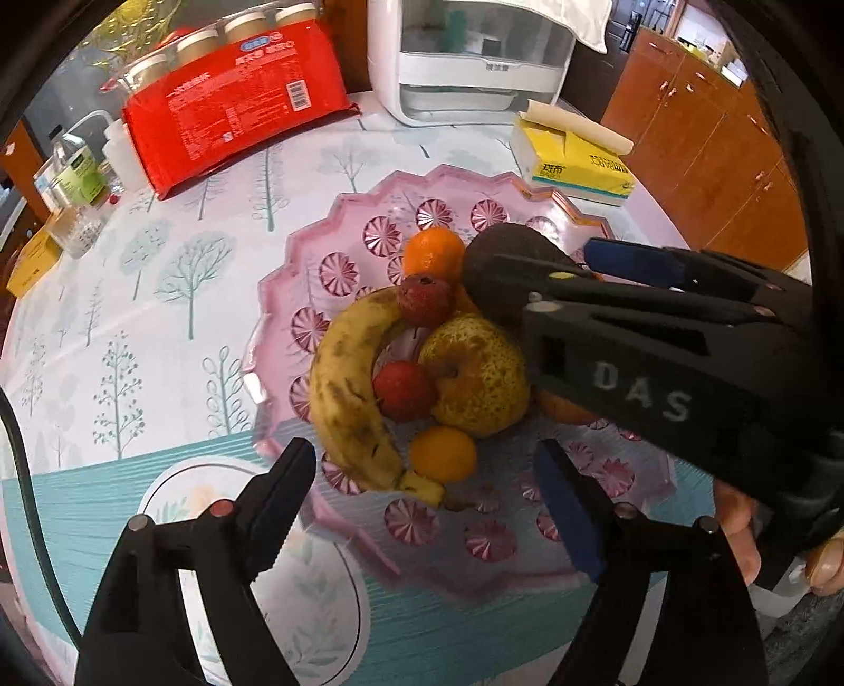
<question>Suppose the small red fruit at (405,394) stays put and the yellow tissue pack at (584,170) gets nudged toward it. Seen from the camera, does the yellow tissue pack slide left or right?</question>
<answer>Left</answer>
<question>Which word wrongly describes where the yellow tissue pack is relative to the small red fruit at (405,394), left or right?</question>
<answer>Left</answer>
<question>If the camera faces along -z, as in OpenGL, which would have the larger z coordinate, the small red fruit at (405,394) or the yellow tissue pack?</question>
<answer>The small red fruit</answer>
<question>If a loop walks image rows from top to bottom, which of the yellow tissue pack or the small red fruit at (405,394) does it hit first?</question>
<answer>The yellow tissue pack</answer>
